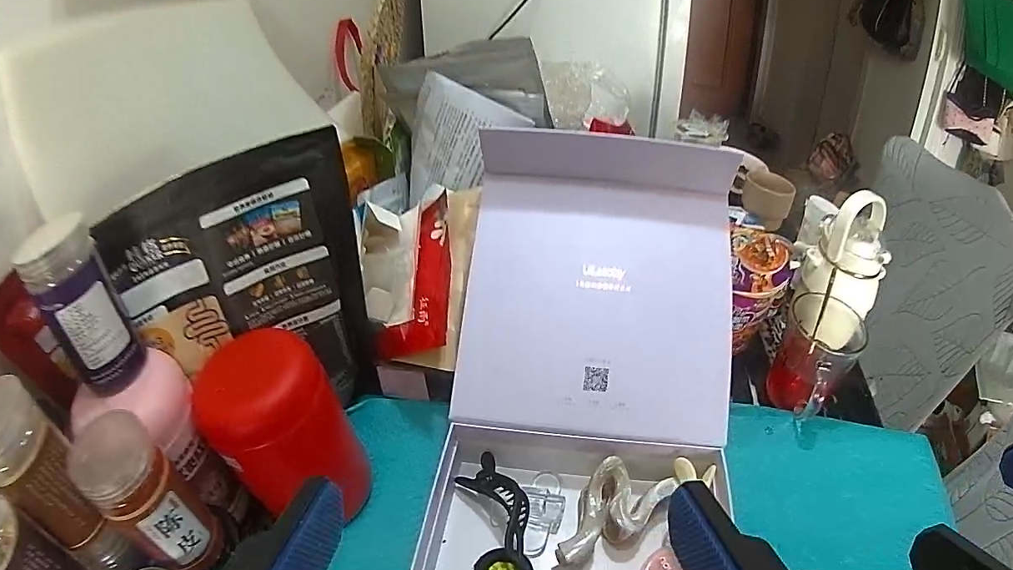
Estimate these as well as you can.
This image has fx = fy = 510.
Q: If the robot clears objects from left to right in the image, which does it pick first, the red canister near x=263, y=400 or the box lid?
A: the red canister
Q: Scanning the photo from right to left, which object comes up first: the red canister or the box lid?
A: the box lid
